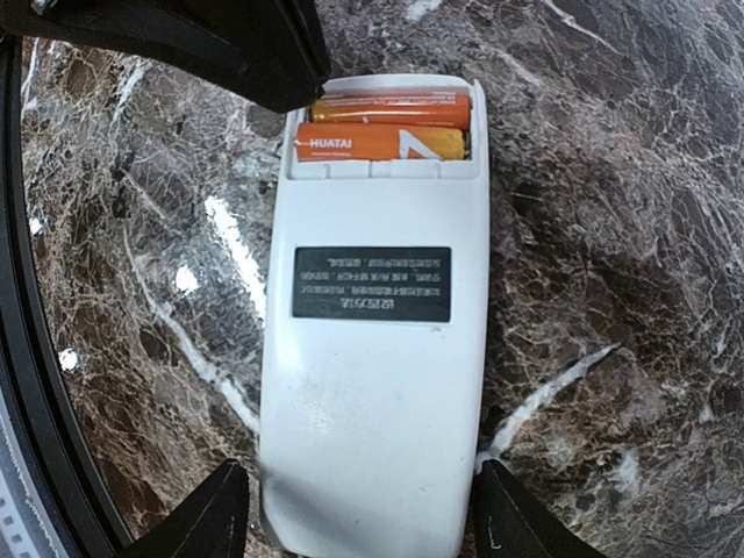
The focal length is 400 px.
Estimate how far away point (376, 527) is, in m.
0.082
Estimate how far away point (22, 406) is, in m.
0.136
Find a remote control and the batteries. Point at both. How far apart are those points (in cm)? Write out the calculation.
Remote control: at (372, 395), depth ~ 8.7 cm
Batteries: at (390, 128), depth ~ 9.6 cm
Offset in the image plane ~ 6.5 cm
Depth offset = 9.6 - 8.7 = 0.9 cm
Total distance = sqrt(offset in the image plane**2 + depth offset**2) = sqrt(6.5**2 + 0.9**2) = 6.6 cm
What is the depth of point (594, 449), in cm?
9.1
